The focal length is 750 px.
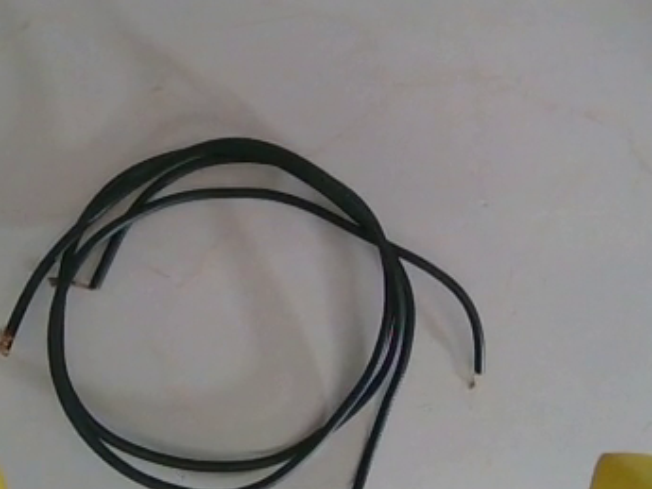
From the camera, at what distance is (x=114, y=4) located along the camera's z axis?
22.0 centimetres

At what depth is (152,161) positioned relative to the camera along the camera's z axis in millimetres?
219

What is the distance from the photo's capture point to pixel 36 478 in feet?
0.678

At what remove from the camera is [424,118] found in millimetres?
245

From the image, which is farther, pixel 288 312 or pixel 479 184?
pixel 479 184

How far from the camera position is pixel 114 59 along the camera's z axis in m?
0.219

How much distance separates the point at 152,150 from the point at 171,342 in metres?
0.058

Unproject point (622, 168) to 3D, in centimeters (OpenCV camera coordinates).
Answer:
(10.4, -2.7, 26.4)

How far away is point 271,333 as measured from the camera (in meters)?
0.227

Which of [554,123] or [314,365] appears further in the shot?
[554,123]

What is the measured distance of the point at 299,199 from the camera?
0.230m

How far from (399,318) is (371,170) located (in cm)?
4.8

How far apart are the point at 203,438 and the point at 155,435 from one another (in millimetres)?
14

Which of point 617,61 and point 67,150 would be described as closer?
point 67,150

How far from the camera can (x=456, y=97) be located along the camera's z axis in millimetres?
249

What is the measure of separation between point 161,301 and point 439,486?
10.5 centimetres

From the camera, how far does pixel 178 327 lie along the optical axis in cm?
22.0

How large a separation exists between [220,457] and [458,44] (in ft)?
0.505

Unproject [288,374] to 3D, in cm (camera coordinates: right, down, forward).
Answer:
(-1.2, 4.0, 22.8)

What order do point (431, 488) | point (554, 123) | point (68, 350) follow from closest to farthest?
point (68, 350)
point (431, 488)
point (554, 123)

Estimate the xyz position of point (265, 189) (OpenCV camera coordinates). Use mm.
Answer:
(-19, -17, 227)

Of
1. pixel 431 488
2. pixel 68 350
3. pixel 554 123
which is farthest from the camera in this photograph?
pixel 554 123

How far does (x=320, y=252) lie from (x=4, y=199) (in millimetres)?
95
